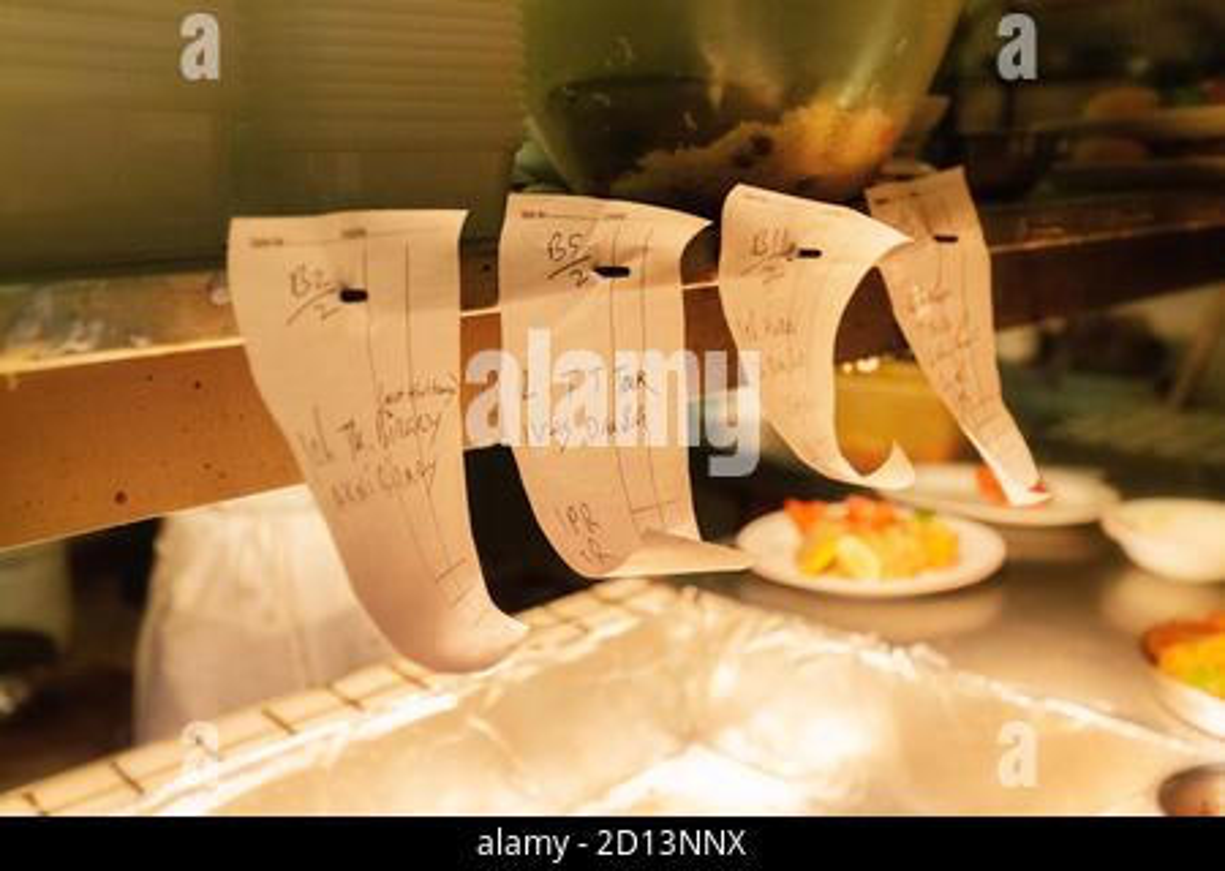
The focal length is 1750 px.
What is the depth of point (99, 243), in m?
0.684
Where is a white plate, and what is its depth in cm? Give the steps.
Position in the image: (788, 540)
Endpoints: (736, 543), (997, 567)
Size in pixels = sqrt((997 - 736)^2 + (567 - 543)^2) = 262 px
Physical size: about 21.1 cm
Depth = focal length * physical size / size in pixels = 1750 * 21.1 / 262 = 140.9 cm
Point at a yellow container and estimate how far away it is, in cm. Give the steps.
Position in the image: (894, 415)
Endpoints: (839, 393), (965, 447)
Size in pixels = sqrt((965 - 839)^2 + (447 - 393)^2) = 137 px
Physical size: about 14.0 cm
Depth = focal length * physical size / size in pixels = 1750 * 14.0 / 137 = 178.8 cm
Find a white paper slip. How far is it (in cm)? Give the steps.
Position in the image: (377, 409)
Endpoints: (317, 219), (453, 665)
Size in pixels = sqrt((453 - 317)^2 + (665 - 219)^2) = 466 px
Physical size: about 18.1 cm
Depth = focal length * physical size / size in pixels = 1750 * 18.1 / 466 = 68.0 cm
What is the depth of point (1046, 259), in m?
0.893
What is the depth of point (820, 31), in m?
0.781
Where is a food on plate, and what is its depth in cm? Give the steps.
Position in the image: (869, 540)
Endpoints: (796, 529), (956, 548)
Size in pixels = sqrt((956 - 796)^2 + (548 - 529)^2) = 161 px
Physical size: about 12.6 cm
Depth = focal length * physical size / size in pixels = 1750 * 12.6 / 161 = 137.0 cm
